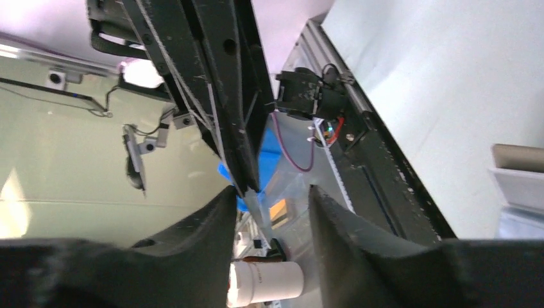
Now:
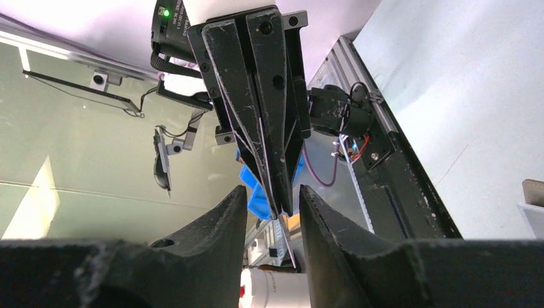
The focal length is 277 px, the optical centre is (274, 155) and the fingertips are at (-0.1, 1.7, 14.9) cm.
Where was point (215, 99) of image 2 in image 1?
[165, 76]
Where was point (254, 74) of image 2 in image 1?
[201, 39]
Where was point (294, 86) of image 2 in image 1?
[251, 54]
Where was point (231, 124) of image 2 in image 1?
[187, 103]
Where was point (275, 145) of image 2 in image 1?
[232, 116]
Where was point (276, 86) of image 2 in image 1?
[228, 52]
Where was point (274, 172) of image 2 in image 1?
[234, 145]
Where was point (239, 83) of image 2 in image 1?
[186, 52]
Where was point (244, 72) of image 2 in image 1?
[191, 39]
